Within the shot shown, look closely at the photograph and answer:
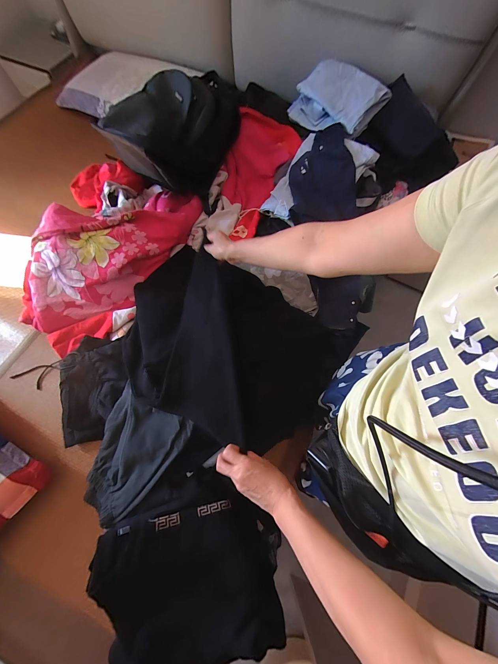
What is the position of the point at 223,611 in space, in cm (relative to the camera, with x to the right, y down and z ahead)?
(-4.6, 51.0, 43.8)

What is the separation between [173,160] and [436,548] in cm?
102.9

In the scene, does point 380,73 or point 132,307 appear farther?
point 380,73

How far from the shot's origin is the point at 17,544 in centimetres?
57.4

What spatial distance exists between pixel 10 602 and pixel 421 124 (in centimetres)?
173.6

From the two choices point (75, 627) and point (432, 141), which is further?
point (432, 141)

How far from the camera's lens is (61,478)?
0.615 metres

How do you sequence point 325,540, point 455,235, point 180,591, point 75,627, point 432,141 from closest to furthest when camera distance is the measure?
1. point 455,235
2. point 325,540
3. point 180,591
4. point 75,627
5. point 432,141

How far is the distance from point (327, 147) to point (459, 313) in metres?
0.834

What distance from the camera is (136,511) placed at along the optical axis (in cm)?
52.6

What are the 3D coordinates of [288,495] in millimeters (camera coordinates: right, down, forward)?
(59, 241, 354)

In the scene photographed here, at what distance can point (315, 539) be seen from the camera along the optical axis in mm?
293

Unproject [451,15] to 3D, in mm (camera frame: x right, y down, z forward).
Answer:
(626, -979, 742)

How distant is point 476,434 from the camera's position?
20.0cm

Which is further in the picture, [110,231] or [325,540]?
[110,231]

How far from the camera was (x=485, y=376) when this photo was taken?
194 mm

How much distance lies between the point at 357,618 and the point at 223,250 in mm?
556

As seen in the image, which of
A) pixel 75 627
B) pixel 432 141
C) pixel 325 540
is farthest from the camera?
pixel 432 141

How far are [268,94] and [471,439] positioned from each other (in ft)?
5.031

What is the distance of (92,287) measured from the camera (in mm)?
656

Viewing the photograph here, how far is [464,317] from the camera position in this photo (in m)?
0.200

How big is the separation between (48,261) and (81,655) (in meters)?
0.885

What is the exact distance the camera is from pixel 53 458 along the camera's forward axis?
625 millimetres
